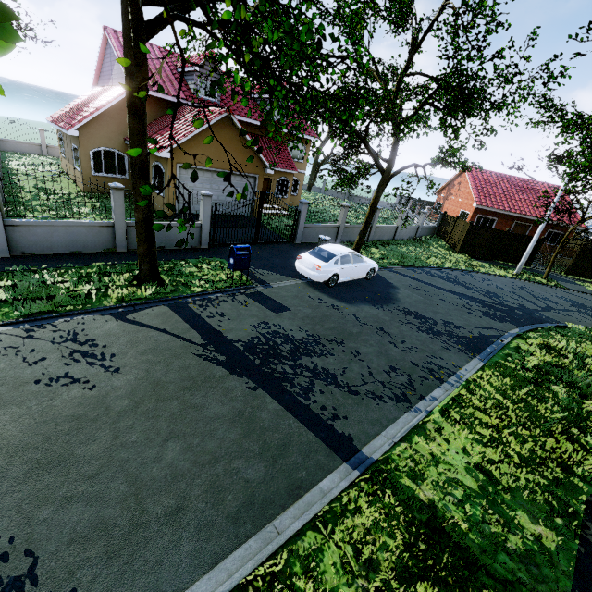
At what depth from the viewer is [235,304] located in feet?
31.8

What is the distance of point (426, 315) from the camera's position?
1187 centimetres

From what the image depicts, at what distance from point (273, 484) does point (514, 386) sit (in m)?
7.53

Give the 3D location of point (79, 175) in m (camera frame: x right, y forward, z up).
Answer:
(-13.71, 18.70, 7.63)

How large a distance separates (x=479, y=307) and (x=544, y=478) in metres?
9.65

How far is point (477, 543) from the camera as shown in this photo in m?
4.39

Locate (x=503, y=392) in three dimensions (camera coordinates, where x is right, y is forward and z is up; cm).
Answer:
(559, 797, -260)

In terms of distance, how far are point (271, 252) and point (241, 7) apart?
37.0 feet

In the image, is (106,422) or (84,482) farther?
(106,422)

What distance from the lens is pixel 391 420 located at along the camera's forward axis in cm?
643

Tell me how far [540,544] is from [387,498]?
93.1 inches

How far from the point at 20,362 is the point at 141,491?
3957mm

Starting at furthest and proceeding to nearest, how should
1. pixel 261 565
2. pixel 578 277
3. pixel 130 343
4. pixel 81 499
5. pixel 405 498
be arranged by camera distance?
pixel 578 277, pixel 130 343, pixel 405 498, pixel 81 499, pixel 261 565

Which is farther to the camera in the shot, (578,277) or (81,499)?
(578,277)

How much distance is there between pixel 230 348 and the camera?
7.57 m

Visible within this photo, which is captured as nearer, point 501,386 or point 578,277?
point 501,386

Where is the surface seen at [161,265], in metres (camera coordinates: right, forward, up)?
(-4.95, 10.89, 1.11)

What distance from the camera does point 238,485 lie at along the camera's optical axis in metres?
4.57

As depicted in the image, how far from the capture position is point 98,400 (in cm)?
543

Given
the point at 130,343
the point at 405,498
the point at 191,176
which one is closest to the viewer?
the point at 191,176

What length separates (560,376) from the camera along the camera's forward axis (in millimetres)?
9250

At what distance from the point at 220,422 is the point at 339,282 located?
9078 millimetres

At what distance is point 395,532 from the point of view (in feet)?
14.3
